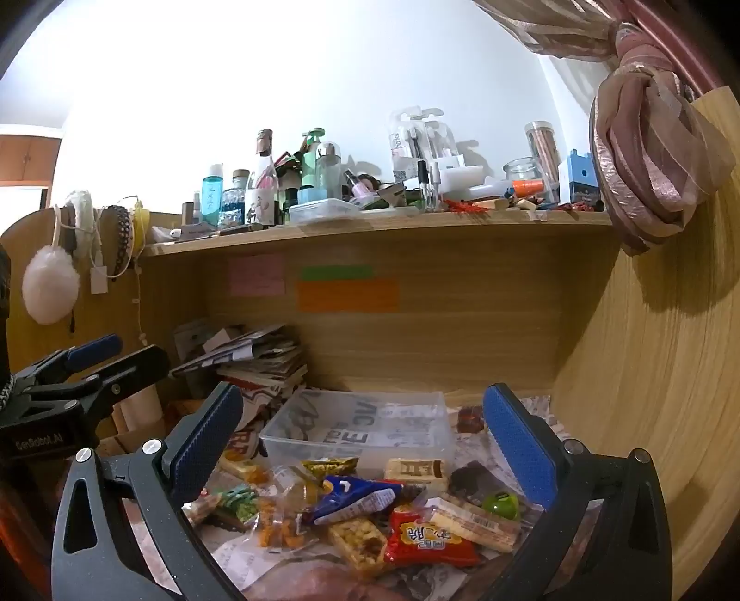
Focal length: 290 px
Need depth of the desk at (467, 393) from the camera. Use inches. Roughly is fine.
20 inches

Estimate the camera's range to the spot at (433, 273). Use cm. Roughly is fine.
49 centimetres

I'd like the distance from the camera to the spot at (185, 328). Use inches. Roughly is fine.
22 inches

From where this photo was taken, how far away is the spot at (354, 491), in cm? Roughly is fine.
25 centimetres

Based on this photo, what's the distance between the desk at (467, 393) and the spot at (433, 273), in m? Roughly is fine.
0.24 metres

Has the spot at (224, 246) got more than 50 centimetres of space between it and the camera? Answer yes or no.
no

